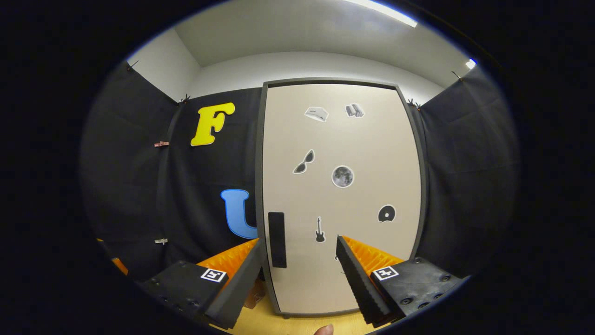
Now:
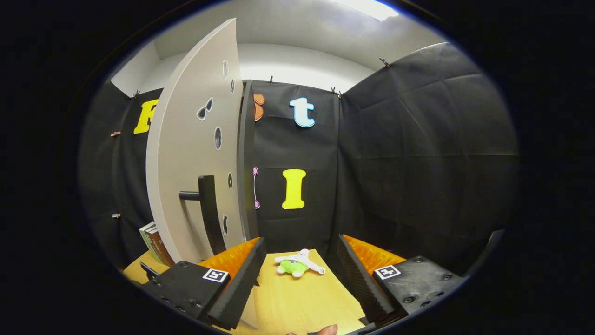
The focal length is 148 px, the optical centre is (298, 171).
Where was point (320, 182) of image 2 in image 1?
hidden
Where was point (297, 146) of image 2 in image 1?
hidden
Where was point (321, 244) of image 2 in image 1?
hidden
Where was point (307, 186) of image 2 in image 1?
hidden
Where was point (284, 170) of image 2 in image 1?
hidden
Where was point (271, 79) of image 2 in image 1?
hidden
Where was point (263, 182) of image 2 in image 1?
hidden
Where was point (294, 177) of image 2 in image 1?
hidden
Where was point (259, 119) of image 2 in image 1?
hidden
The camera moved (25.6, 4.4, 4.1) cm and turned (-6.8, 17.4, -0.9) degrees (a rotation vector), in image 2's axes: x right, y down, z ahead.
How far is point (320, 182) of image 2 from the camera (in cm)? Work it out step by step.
Match in image 1: hidden, so can't triangulate
Depth ≈ 109.2 cm
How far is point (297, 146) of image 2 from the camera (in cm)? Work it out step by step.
Match in image 1: hidden, so can't triangulate
Depth ≈ 101.5 cm
